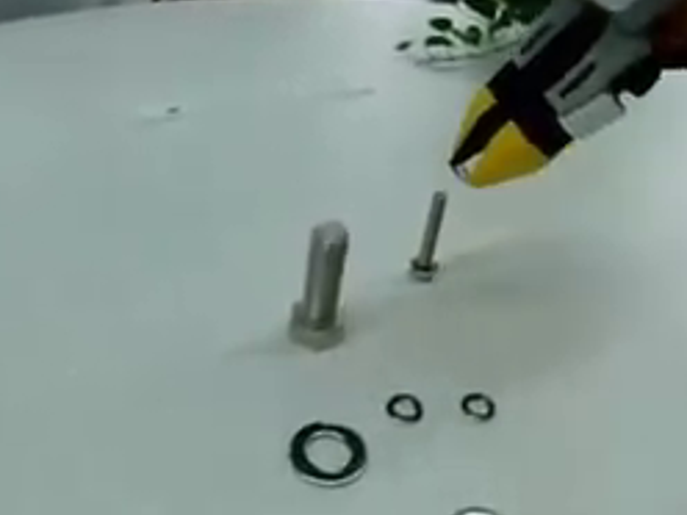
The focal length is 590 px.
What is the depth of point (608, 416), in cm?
30.5
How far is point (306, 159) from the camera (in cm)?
51.1
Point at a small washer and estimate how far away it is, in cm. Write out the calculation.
Pixel: (314, 430)
Opposite edges: (292, 445), (365, 464)
Size in the image = √((365 - 292)² + (464 - 445)²) = 75 px
Real size ≈ 3.5 cm
Distance = focal length × real size / size in the image = 590 × 3.5 / 75 = 27.5 cm
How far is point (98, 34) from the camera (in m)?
0.815
